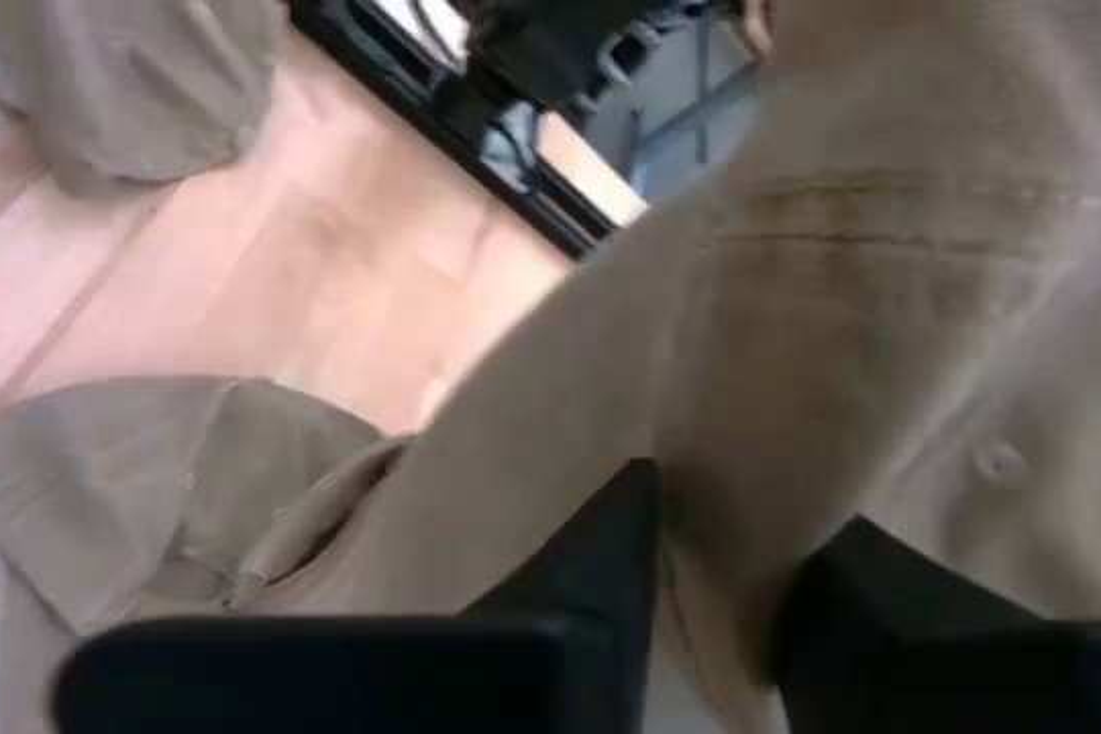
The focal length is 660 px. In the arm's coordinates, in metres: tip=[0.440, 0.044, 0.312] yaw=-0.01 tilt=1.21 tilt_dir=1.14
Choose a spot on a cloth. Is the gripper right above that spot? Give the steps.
Cloth: at (896, 335)
Spot straight below the gripper: (112, 717)
Offset right in the image ≈ -0.015 m, after correcting for the viewing angle (in raw pixels, the point is right of the landing spot)
Offset up in the image ≈ -0.001 m
Image right, in the arm's axes = (cos(yaw), sin(yaw)) = (cos(-0.01), sin(-0.01)) = (1.000, -0.010)
Image up, in the arm's axes = (-sin(yaw), cos(yaw)) = (0.010, 1.000)
Move = offset right × image right + offset up × image up = -0.015 × (1.000, -0.010) + (-0.001) × (0.010, 1.000) = (-0.015, -0.001) m
Target = tip + move = (0.440, 0.044) + (-0.015, -0.001) = (0.425, 0.043) m
Distance to move = √((-0.015)² + (-0.001)²) = 0.015 m
Lined up (within 0.02 m)? 0.015 < 0.02, so yes
